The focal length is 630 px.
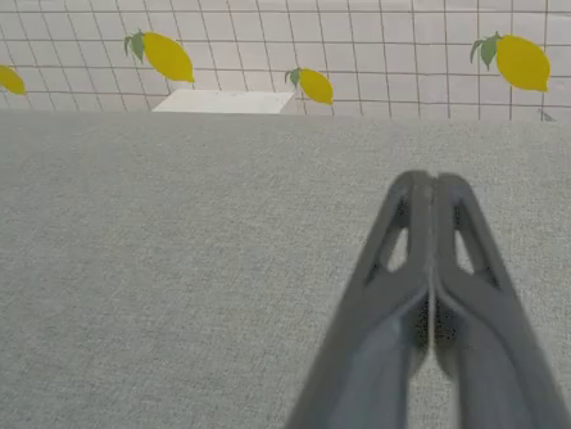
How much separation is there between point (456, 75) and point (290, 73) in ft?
0.90

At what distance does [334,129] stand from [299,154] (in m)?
0.04

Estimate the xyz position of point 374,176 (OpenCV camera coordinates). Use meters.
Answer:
(0.055, -0.023, 0.392)

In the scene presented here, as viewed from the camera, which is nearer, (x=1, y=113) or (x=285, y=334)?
(x=285, y=334)

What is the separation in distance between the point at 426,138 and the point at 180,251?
179 millimetres

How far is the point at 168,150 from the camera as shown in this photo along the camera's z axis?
0.47 m

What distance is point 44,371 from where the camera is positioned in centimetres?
31.0

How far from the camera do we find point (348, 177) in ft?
1.30

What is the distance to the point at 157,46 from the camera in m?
1.10

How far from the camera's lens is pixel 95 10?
1096 millimetres

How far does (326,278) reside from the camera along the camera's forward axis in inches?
12.62

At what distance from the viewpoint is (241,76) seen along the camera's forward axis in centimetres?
107.1

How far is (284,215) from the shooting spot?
14.67 inches

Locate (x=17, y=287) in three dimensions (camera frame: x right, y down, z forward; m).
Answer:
(-0.135, 0.036, 0.363)

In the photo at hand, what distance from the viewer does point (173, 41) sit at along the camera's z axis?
1079 millimetres

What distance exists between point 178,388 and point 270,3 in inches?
31.26

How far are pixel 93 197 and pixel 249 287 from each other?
0.15 metres

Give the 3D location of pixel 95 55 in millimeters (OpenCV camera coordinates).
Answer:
(-325, -278, 1154)

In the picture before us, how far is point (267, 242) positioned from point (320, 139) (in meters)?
0.12
